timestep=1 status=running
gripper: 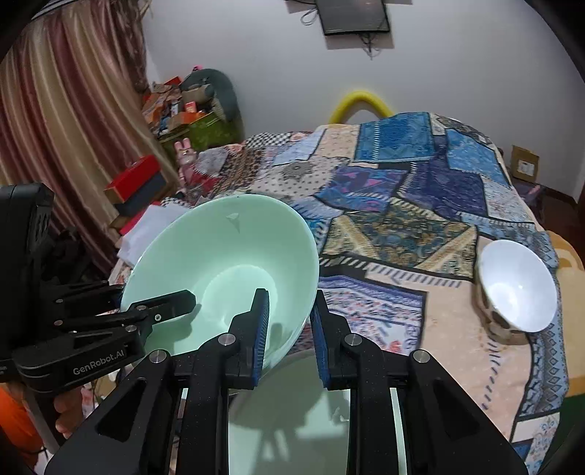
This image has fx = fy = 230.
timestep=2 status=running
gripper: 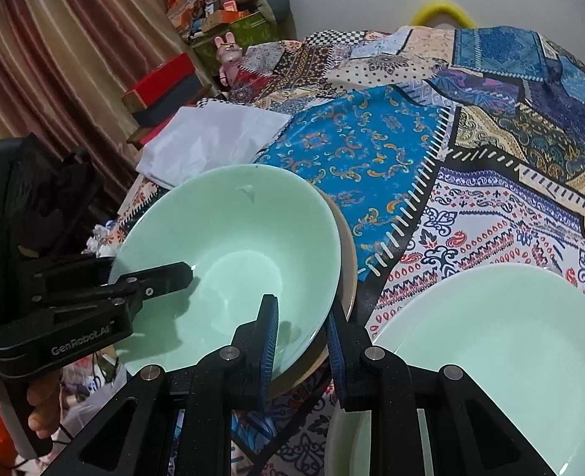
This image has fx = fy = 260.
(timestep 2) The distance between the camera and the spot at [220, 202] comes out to 17.9cm.
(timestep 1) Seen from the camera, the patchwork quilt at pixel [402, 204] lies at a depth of 36.7cm.
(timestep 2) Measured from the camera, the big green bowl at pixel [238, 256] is 18.3cm away.
